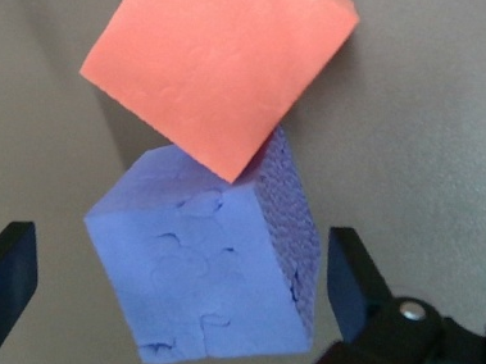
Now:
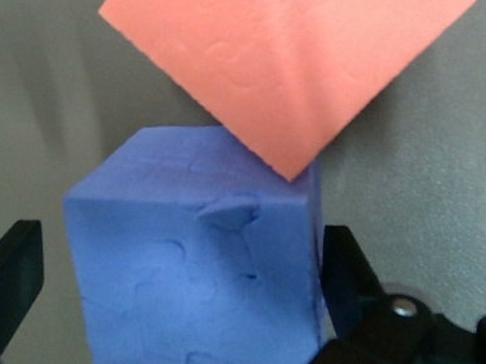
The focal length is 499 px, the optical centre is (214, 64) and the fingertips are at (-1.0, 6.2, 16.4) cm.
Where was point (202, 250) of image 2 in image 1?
[190, 236]
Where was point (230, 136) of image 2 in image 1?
[185, 153]
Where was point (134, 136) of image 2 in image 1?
[139, 159]
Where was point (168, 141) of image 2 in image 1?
[164, 158]
